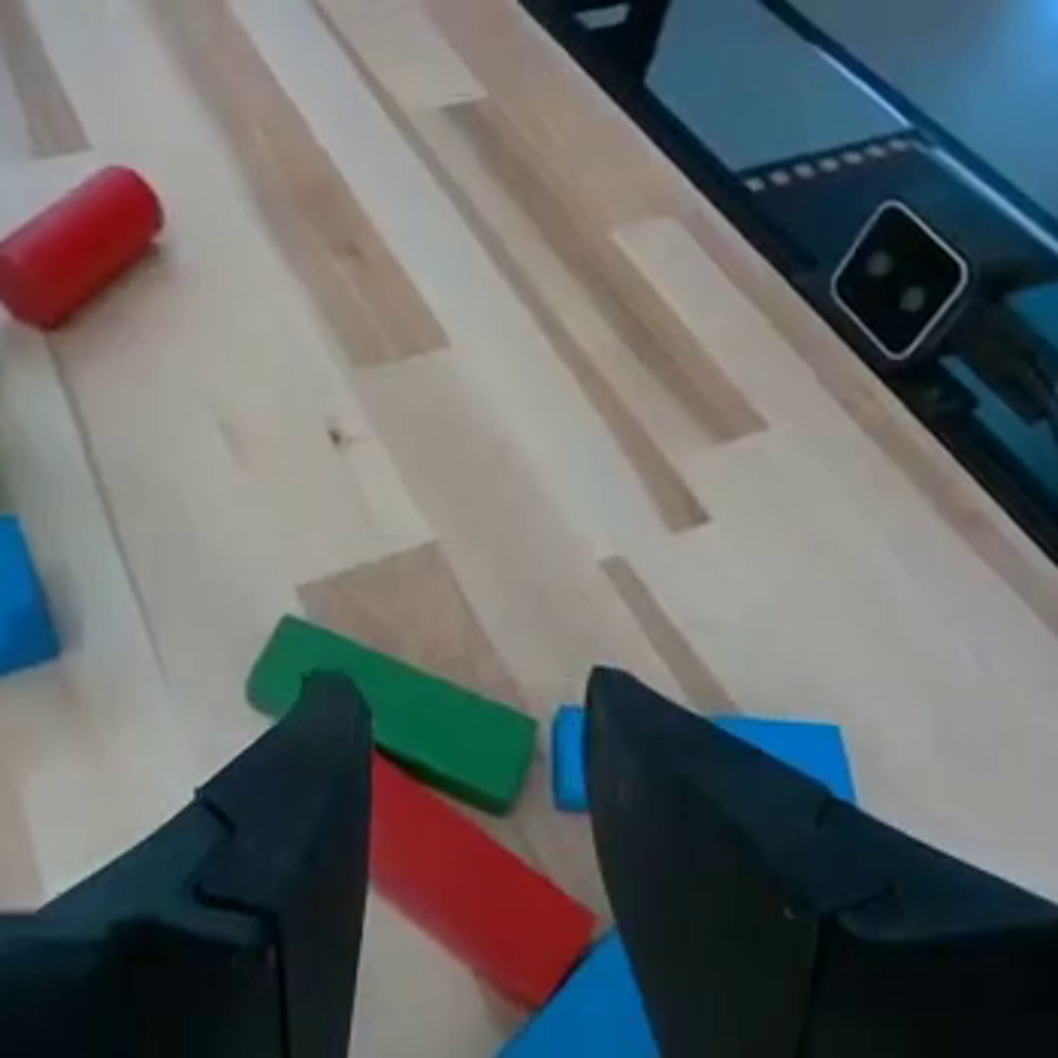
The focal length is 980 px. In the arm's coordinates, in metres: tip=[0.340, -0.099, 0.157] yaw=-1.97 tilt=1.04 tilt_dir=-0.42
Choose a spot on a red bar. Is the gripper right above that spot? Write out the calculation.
Red bar: at (467, 887)
Spot straight below the gripper: (412, 1048)
Offset right in the picture ≈ 0.013 m
Offset up in the picture ≈ 0.031 m
Picture right, in the arm's axes = (cos(yaw), sin(yaw)) = (cos(-1.97), sin(-1.97)) = (-0.389, -0.921)
Picture up, in the arm's axes = (-sin(yaw), cos(yaw)) = (0.921, -0.389)
Move = offset right * picture right + offset up * picture up = 0.013 * (-0.389, -0.921) + 0.031 * (0.921, -0.389) = (0.023, -0.024) m
Target = tip + move = (0.340, -0.099) + (0.023, -0.024) = (0.363, -0.123) m
Length of the move = sqrt(0.023^2 + (-0.024)^2) = 0.033 m
Lined up (within 0.02 m)? 0.033 >= 0.02, so no
